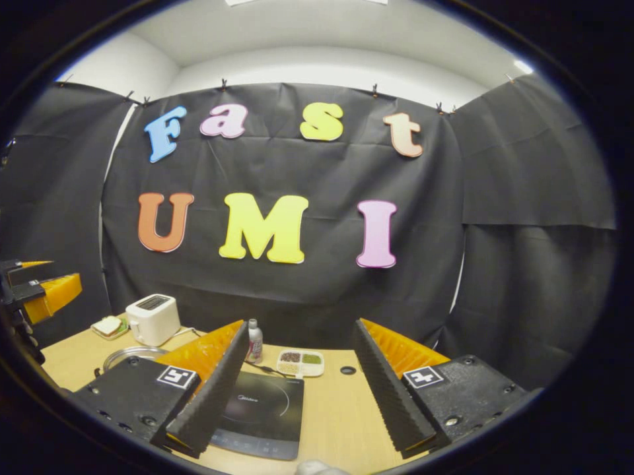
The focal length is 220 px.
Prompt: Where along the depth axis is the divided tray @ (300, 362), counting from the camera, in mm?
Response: 598 millimeters

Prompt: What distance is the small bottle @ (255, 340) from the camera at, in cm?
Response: 56.0 centimeters

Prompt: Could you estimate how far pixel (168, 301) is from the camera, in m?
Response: 0.638 meters

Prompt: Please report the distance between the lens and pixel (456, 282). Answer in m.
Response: 0.773 meters

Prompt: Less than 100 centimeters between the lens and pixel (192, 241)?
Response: yes

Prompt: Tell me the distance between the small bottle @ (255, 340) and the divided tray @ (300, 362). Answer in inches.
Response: 7.3 inches

